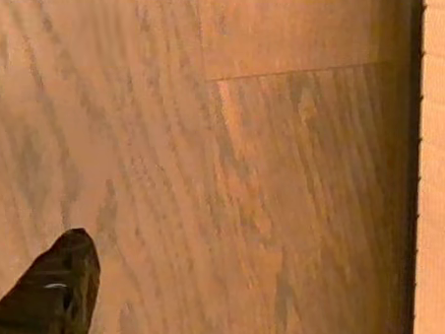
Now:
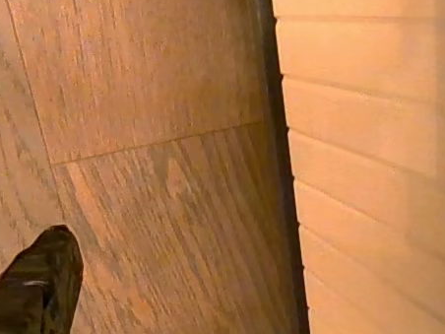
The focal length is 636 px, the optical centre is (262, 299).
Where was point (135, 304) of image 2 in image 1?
[257, 214]
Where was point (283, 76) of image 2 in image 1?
[424, 6]
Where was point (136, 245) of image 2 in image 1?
[265, 161]
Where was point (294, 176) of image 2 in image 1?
[423, 95]
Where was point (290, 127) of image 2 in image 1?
[426, 51]
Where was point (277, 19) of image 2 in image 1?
out of view
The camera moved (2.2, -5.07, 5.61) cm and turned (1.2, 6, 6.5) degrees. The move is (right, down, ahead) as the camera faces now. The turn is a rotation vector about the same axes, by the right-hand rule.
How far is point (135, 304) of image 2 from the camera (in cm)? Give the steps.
Same point in image 1: (257, 214)
Lens distortion: small
With the camera's turn undone = (257, 214) rotated by (-1.2, -6, -6.5) degrees = (181, 232)
Disparity in y = 232 - 304 = -72 px
Pixels from centre = 232 - 299 = -67 px
Depth = (focal length * move down - pixels from centre * move ahead) / disparity = (636 * (-5.07) - (-67) * 5.61) / (-72) = (-3224.52 - (-375.87)) / (-72) = -2848.65 / (-72) = 39.6 cm
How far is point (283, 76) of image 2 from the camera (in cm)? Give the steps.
Same point in image 1: (424, 6)
Lens distortion: small
With the camera's turn undone = (424, 6) rotated by (-1.2, -6, -6.5) degrees = (321, 15)
Disparity in y = 15 - 76 = -61 px
Pixels from centre = 15 - 299 = -284 px
Depth = (focal length * move down - pixels from centre * move ahead) / disparity = (636 * (-5.07) - (-284) * 5.61) / (-61) = (-3224.52 - (-1593.24)) / (-61) = -1631.28 / (-61) = 26.7 cm
